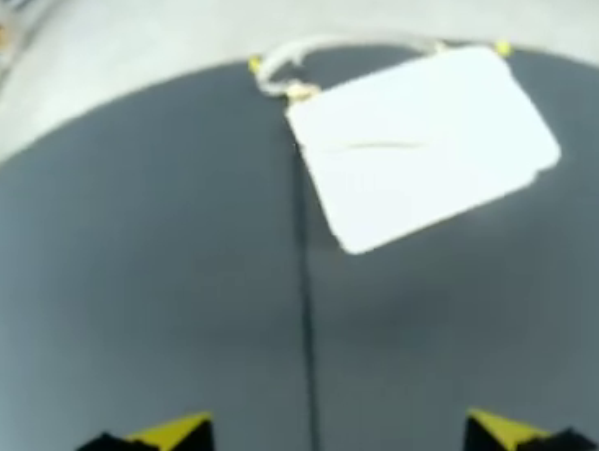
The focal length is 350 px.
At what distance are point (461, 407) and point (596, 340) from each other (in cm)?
16.2

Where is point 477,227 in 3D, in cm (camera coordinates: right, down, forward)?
(15.8, -0.2, 28.3)

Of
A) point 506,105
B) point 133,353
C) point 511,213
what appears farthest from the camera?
point 133,353

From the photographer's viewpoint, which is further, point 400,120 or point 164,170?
point 164,170

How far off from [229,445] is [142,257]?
8.54 inches

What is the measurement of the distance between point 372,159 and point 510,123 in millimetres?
119

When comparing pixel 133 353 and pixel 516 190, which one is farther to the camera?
pixel 133 353

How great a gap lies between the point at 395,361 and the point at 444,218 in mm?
136

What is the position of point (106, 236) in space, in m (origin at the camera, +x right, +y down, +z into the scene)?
(-0.225, 0.003, 0.363)

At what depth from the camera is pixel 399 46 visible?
325 millimetres

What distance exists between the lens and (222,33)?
1.315 feet

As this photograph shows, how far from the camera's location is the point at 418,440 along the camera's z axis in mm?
262

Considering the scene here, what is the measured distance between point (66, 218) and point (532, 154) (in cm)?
51.3

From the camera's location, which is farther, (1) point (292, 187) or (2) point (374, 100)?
(1) point (292, 187)

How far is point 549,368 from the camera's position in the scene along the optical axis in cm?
24.5

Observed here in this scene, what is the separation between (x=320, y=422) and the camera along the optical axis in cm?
28.4

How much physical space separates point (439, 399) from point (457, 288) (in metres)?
0.103

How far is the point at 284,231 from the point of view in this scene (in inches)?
12.52

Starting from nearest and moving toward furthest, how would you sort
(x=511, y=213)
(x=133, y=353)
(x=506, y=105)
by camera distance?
(x=506, y=105), (x=511, y=213), (x=133, y=353)

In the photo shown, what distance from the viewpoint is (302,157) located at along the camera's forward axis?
0.325 metres

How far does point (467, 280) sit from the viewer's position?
27.7 centimetres

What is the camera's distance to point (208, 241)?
333 millimetres

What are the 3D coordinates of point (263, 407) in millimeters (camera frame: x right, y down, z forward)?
(-38, 171, 297)
